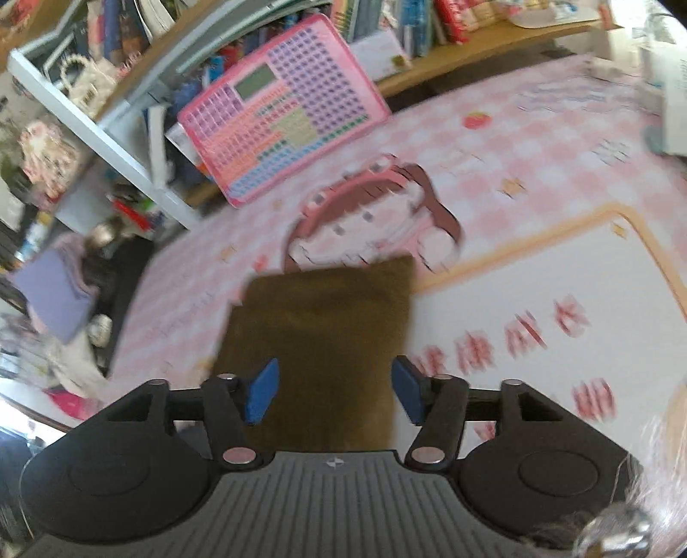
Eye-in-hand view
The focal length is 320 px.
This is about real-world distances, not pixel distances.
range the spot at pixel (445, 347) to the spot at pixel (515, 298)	6.4 cm
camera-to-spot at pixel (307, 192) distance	44.4 cm
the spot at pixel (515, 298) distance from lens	21.0 cm
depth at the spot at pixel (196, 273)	50.8 cm
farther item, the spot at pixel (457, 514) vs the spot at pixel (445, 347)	the spot at pixel (445, 347)
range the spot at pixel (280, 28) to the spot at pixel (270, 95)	12.4 cm
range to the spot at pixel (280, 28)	38.8 cm
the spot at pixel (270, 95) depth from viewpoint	43.9 cm
